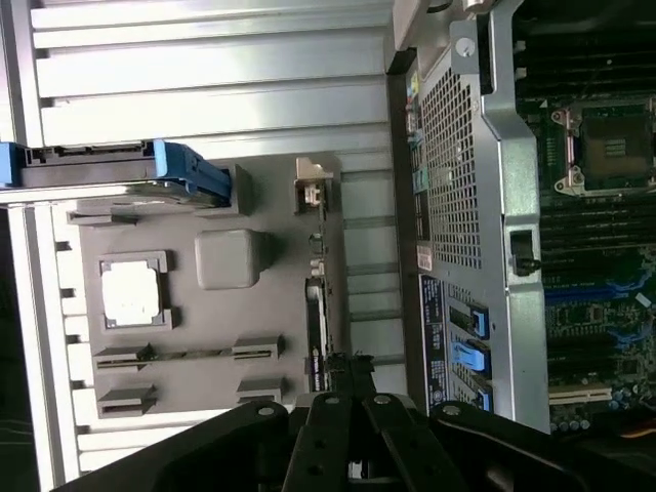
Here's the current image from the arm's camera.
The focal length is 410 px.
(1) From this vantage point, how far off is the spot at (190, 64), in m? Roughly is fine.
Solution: 0.33
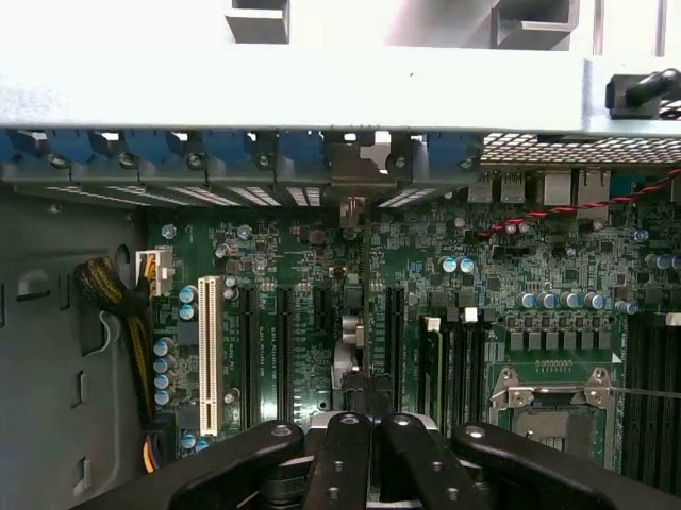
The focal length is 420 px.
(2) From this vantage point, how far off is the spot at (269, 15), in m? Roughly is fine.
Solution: 0.21
